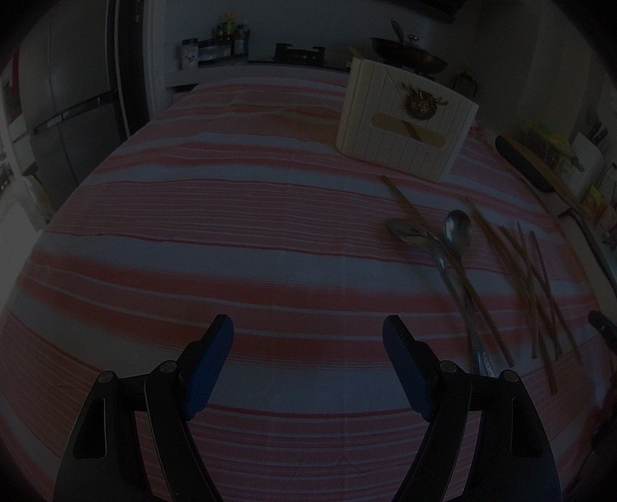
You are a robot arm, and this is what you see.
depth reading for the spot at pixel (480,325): 144 mm
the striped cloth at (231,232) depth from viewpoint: 173 mm
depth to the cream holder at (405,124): 223 mm
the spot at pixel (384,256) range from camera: 177 mm
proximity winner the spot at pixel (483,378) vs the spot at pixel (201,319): The spot at pixel (483,378)
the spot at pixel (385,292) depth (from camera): 156 mm
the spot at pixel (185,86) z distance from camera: 522 mm
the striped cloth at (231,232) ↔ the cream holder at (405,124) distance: 218 mm
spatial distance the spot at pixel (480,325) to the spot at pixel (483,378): 108 mm
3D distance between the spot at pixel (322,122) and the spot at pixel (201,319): 340 mm
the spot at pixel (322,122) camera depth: 340 mm
